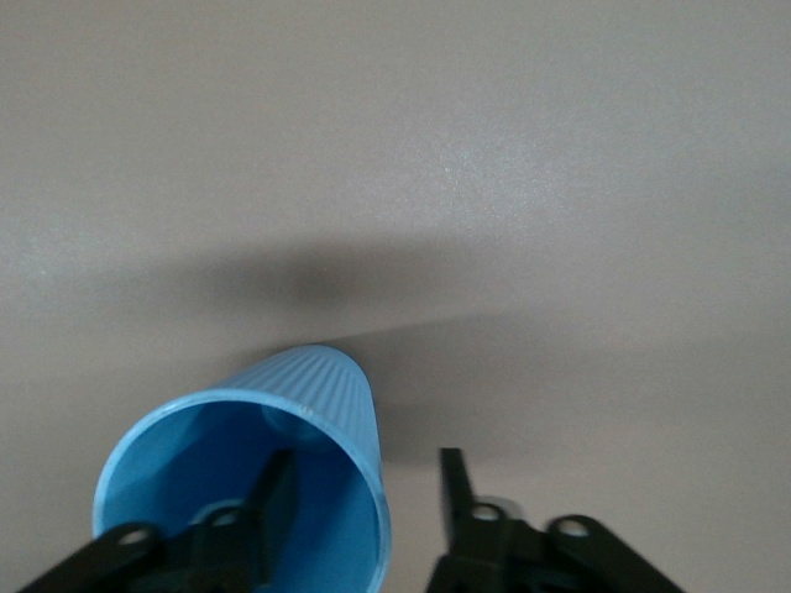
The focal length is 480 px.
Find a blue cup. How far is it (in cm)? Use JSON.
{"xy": [193, 457], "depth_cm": 17.6}
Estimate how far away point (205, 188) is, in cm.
22.1
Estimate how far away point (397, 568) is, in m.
0.251
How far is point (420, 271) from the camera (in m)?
0.225
